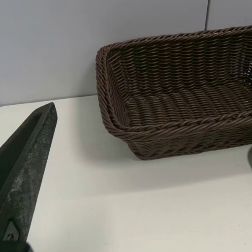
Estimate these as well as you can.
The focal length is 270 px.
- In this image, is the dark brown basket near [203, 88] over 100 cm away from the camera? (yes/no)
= no
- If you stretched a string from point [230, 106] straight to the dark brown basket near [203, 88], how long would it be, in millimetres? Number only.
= 60
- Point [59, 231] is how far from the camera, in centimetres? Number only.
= 34.2
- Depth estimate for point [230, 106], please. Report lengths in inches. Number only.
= 17.6
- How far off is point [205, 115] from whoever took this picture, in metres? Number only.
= 0.437
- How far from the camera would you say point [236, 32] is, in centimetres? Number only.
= 42.8
